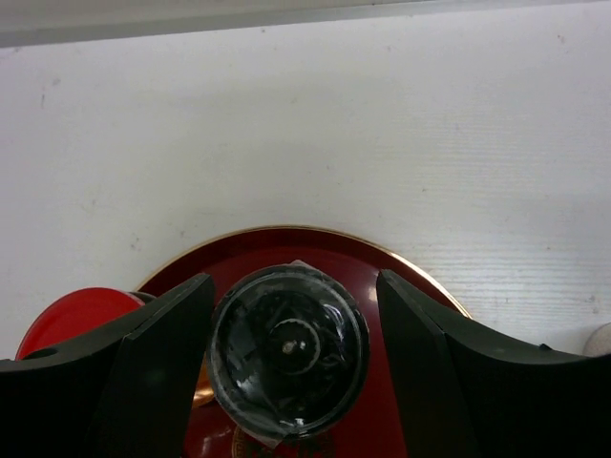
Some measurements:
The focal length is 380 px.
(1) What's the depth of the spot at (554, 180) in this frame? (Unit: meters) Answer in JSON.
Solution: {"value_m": 0.271}
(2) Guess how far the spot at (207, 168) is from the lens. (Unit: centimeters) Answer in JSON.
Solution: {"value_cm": 31.8}
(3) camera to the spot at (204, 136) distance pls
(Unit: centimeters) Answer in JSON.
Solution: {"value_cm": 32.7}
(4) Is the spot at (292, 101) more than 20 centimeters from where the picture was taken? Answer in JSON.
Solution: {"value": true}
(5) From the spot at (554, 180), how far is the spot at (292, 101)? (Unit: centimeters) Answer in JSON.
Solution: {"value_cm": 21.3}
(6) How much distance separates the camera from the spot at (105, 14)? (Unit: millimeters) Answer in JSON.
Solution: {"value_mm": 390}
